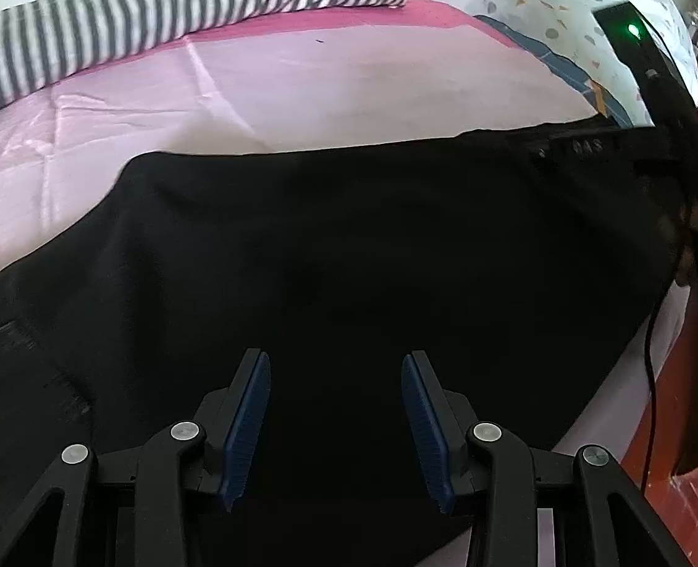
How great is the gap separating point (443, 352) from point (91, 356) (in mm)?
154

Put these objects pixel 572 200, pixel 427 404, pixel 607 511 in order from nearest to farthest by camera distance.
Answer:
pixel 607 511 < pixel 427 404 < pixel 572 200

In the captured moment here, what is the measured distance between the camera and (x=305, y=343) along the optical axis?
0.519 ft

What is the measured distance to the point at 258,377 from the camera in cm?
10.1

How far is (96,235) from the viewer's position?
162 millimetres

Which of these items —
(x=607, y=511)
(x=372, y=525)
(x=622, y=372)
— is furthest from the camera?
(x=622, y=372)

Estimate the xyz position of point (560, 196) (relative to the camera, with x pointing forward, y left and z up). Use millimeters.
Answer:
(255, -163, 64)

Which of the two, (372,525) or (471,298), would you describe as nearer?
(372,525)

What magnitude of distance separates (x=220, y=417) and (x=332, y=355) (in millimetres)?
80

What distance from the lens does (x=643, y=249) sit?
0.807 ft

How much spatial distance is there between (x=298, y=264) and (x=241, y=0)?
1.171 ft

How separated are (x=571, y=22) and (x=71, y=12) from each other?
0.966 metres

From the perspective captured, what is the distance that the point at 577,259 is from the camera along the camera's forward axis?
0.726ft

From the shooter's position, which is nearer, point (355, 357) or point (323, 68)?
point (355, 357)

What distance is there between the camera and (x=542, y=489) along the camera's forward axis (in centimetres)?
6.5

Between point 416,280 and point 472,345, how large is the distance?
1.72 inches

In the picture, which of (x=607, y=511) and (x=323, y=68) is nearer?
(x=607, y=511)

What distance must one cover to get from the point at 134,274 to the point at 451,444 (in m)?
0.145

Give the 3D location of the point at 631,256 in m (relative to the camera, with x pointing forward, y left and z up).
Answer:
(0.237, -0.221, 0.018)

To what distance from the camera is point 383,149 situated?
248mm

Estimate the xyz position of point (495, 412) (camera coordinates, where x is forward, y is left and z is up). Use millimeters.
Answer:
(159, -67, -60)

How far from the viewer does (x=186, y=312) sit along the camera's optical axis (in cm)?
15.0

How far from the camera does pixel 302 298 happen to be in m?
0.171
